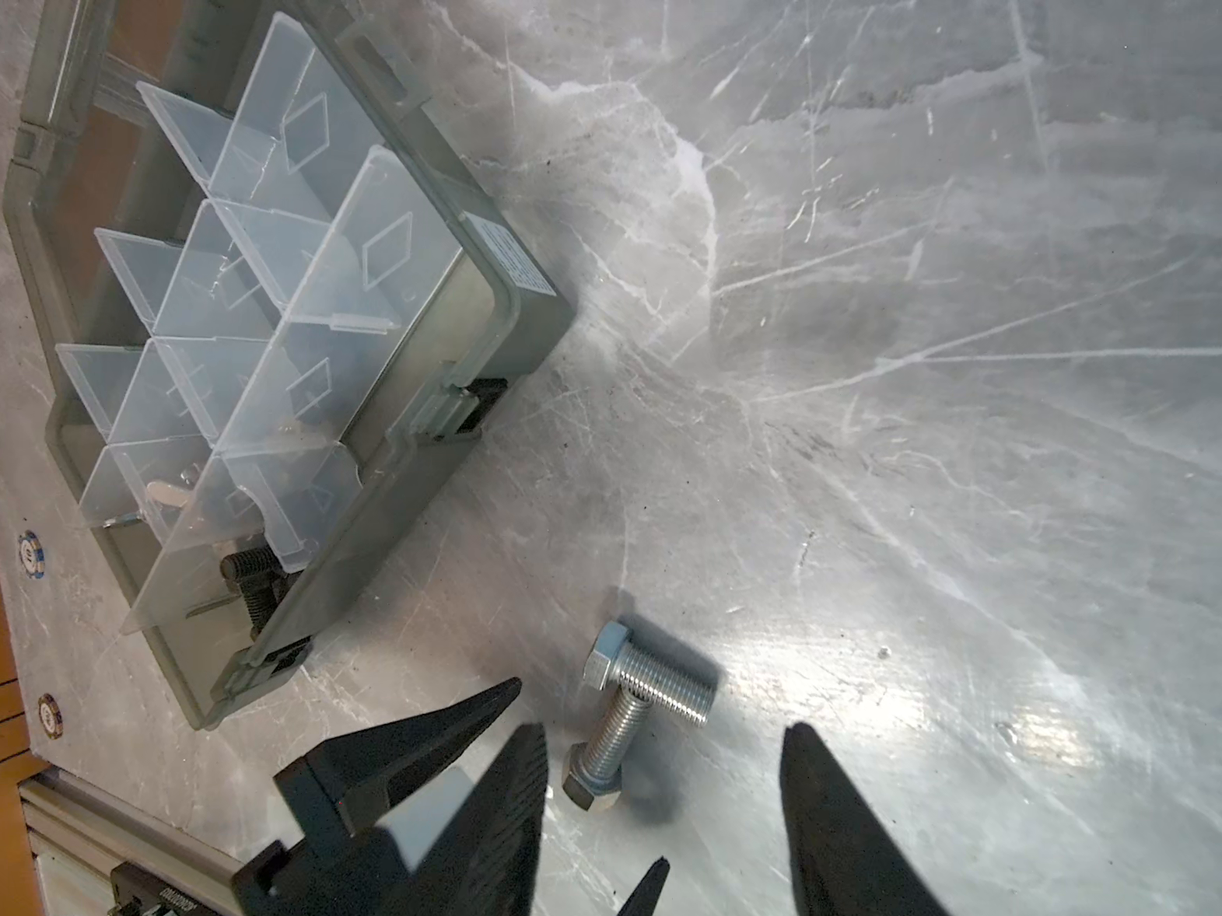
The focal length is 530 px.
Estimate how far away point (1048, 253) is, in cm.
14.8
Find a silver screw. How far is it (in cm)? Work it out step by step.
Location: (620, 662)
Edges: (592, 650), (714, 695)
Apparent span = √((714 − 592)² + (695 − 650)²) = 130 px
True span ≈ 4.9 cm
Distance = focal length × true span / apparent span = 530 × 4.9 / 130 = 20.0 cm
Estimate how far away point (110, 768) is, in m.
0.450
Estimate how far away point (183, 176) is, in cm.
25.2
